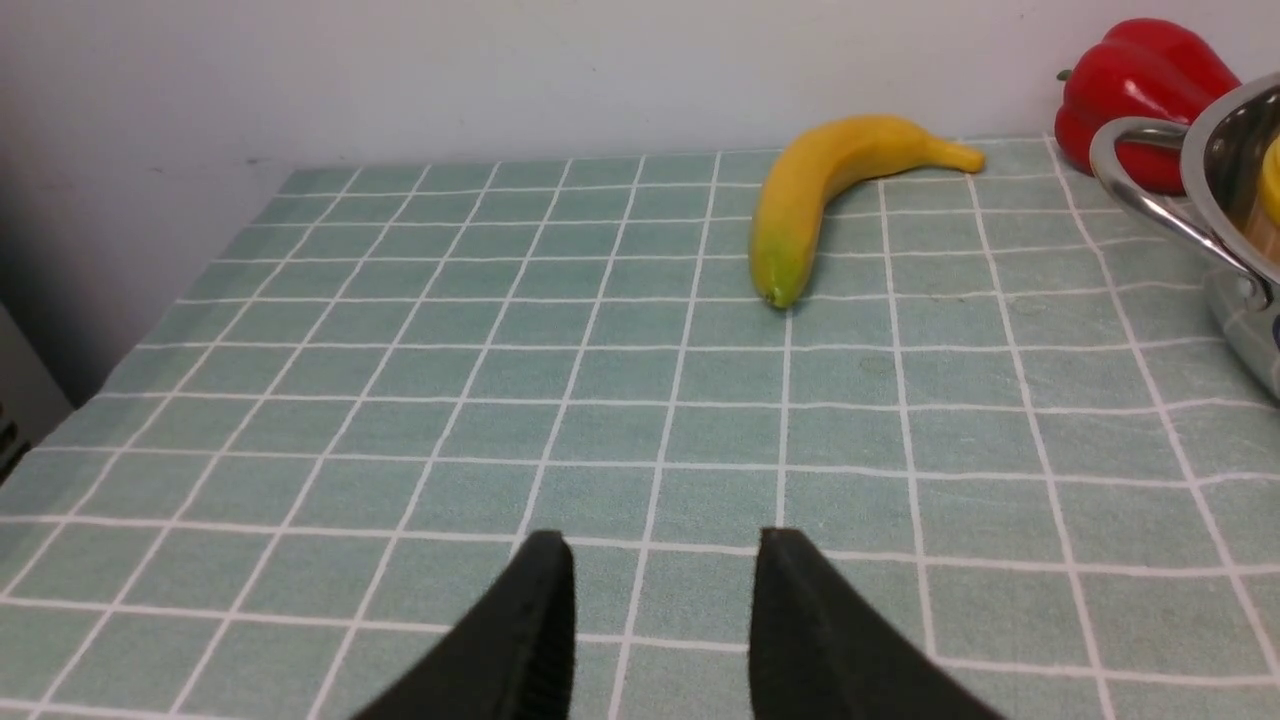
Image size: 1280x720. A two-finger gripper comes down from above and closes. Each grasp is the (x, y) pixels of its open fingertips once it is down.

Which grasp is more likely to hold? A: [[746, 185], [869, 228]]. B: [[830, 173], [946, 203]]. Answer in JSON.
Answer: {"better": "A", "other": "finger_hits_object"}

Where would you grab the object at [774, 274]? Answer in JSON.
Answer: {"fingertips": [[755, 183], [861, 227]]}

